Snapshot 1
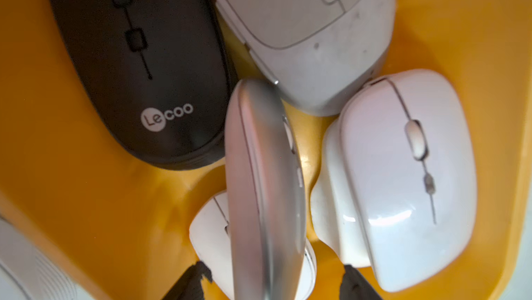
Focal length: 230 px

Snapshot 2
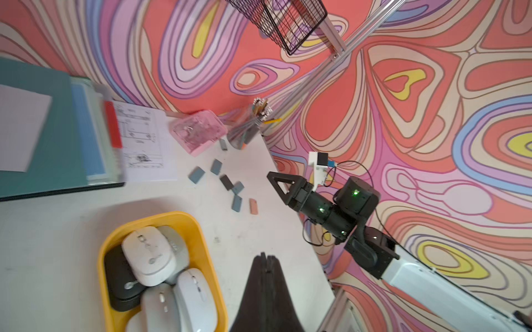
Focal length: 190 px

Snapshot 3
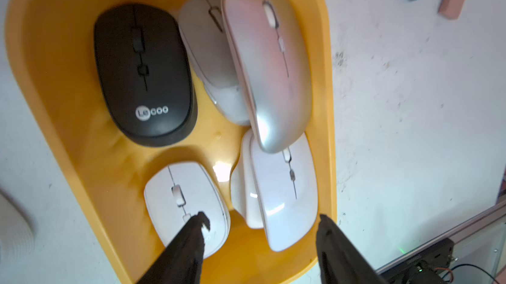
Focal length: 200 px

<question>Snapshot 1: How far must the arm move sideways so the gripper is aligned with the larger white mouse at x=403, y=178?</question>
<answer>0.056 m to the right</answer>
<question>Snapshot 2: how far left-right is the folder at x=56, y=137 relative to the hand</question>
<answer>0.359 m to the left</answer>
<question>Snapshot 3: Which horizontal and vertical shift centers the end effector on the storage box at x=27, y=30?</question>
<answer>0.106 m to the left, 0.079 m up</answer>
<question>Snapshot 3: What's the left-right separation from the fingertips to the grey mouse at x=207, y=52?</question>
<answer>0.036 m to the left</answer>
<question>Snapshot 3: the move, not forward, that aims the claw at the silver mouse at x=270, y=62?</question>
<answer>0.007 m to the right, 0.058 m up</answer>
